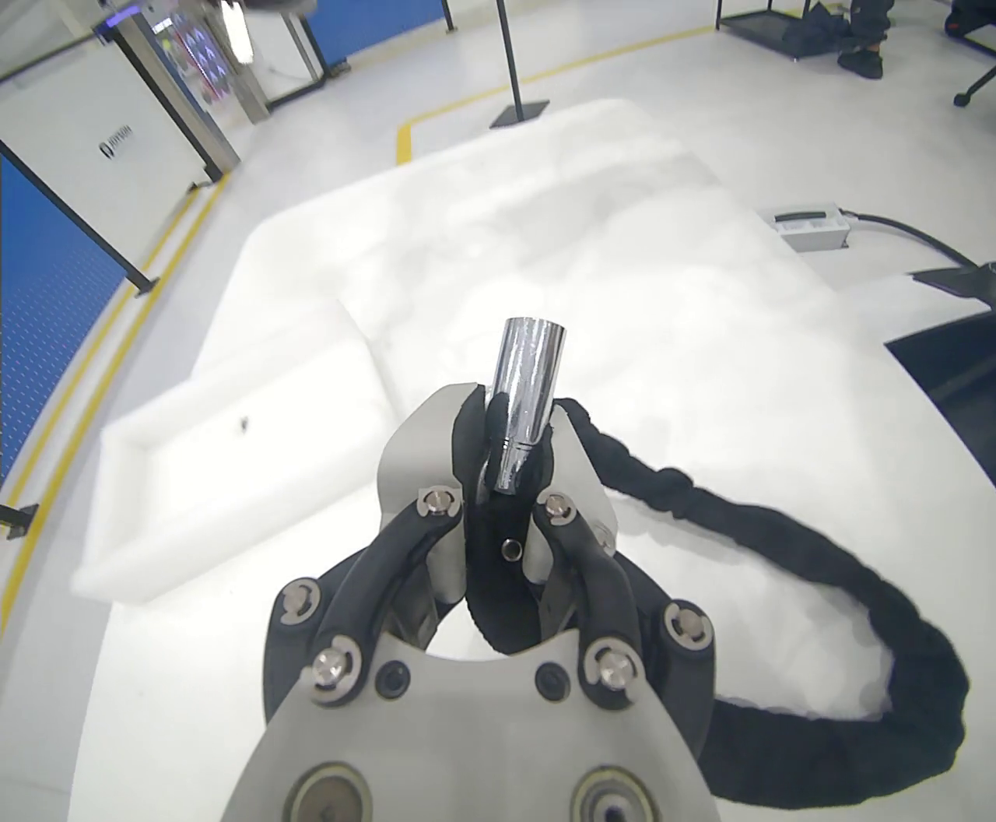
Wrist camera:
Report the depth value at the shallow white foam tray at x=250, y=446. In meters, please. Return JSON.
Answer: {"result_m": 0.313}
With the gripper opened to 0.03 m, will the chrome cylinder fit between the fingers? Return JSON.
Answer: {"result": true}
Roughly how long would you say the shallow white foam tray at x=250, y=446 is? In meters, please. Return JSON.
Answer: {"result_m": 0.256}
